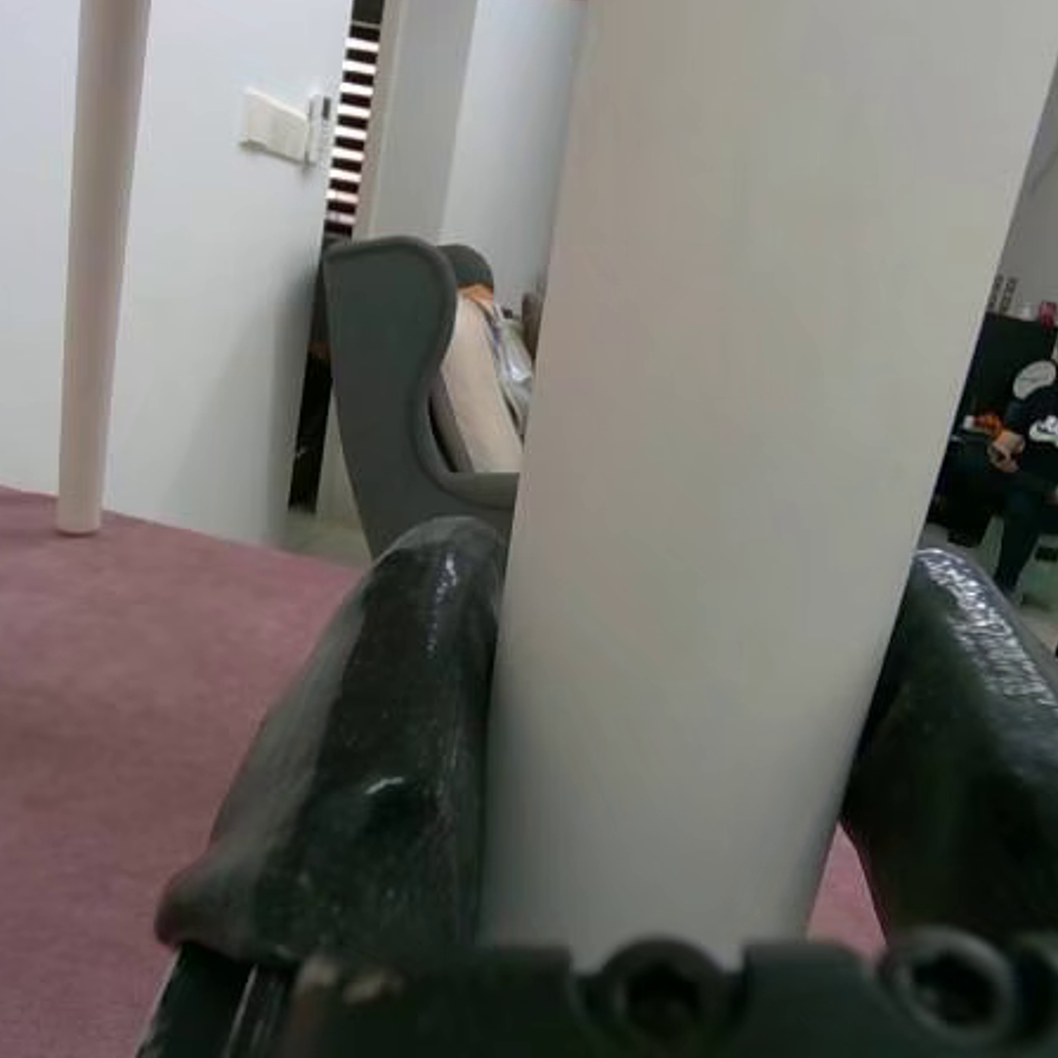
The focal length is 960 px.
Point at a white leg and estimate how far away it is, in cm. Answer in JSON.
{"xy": [808, 100], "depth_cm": 6.0}
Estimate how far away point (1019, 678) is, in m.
0.064
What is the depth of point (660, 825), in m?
0.072
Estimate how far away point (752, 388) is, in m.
0.063
